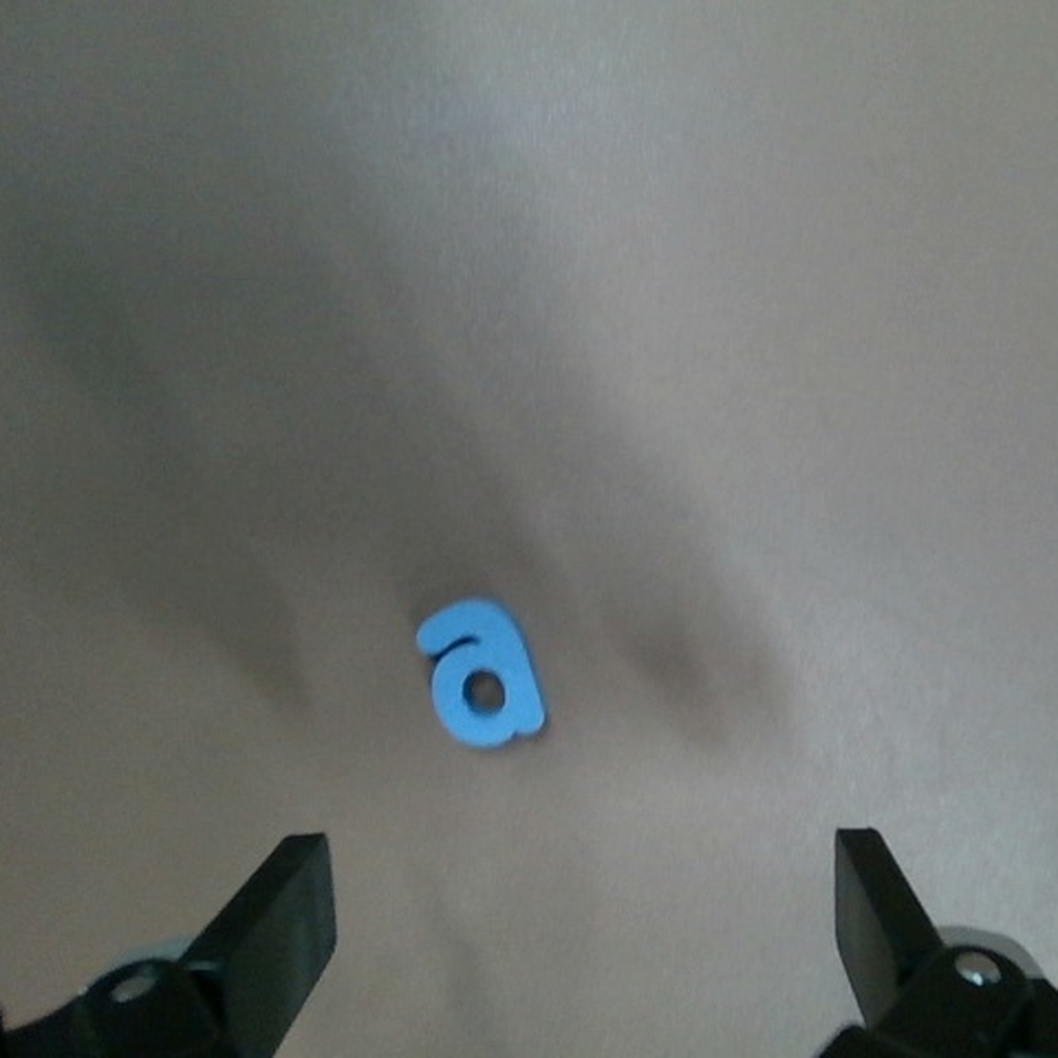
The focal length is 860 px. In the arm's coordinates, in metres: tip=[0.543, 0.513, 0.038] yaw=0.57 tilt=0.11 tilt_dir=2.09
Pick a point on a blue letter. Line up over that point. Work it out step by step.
Blue letter: at (472, 638)
Where the gripper would land: (594, 782)
Error right in the picture ≈ -0.028 m
Error up in the picture ≈ 0.036 m
Picture right, in the arm's axes = (cos(yaw), sin(yaw)) = (cos(0.57), sin(0.57)) = (0.842, 0.540)
Picture up, in the arm's axes = (-sin(yaw), cos(yaw)) = (-0.540, 0.842)
Move = error right × picture right + error up × picture up = -0.028 × (0.842, 0.540) + 0.036 × (-0.540, 0.842) = (-0.043, 0.015) m
New position = tip + move = (0.543, 0.513) + (-0.043, 0.015) = (0.500, 0.528) m
Length of the move = √((-0.043)² + 0.015²) = 0.046 m
Lined up to begin with (within 0.02 m)? 0.046 ≥ 0.02, so no
